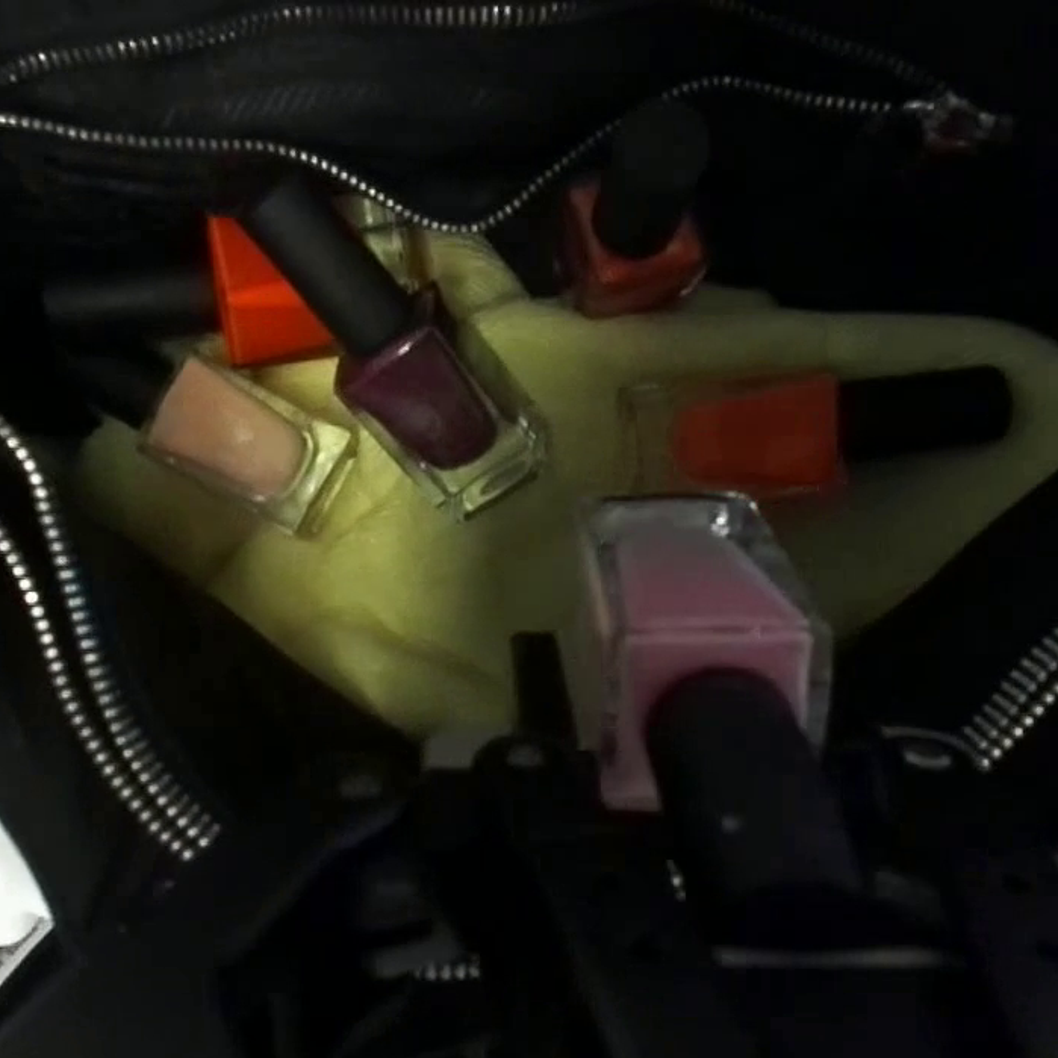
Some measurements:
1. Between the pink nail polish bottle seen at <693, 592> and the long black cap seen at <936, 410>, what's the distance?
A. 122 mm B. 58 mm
A. 122 mm
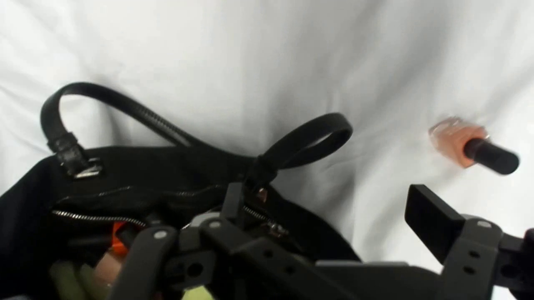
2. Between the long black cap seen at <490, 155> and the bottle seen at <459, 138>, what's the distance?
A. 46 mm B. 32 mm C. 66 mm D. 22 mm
B. 32 mm
